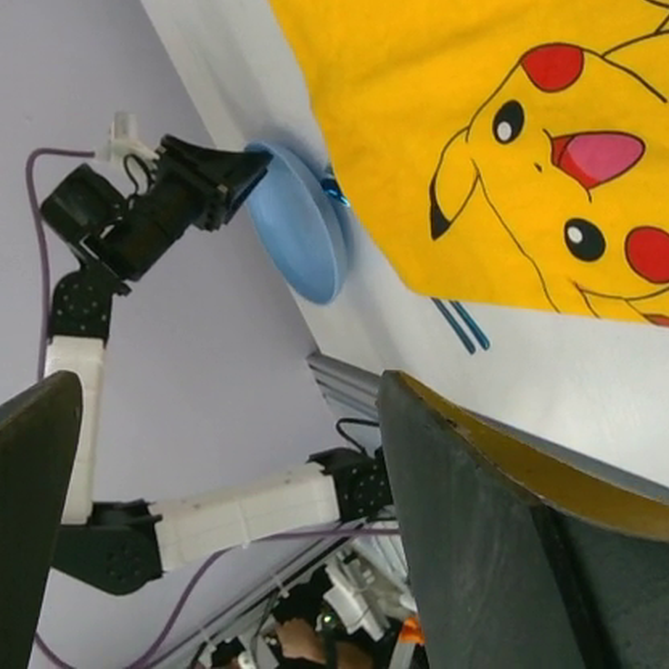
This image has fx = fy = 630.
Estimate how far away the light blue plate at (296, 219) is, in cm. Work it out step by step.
Physical span ≈ 20.4 cm
Opposite edges: (264, 141), (328, 301)
Span in the image = √((328 - 264)² + (301 - 141)²) = 172 px
Distance = focal length · physical span / span in the image = 630 · 20.4 / 172 = 74.7 cm
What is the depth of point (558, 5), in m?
0.311
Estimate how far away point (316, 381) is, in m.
1.036
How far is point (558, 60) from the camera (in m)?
0.326
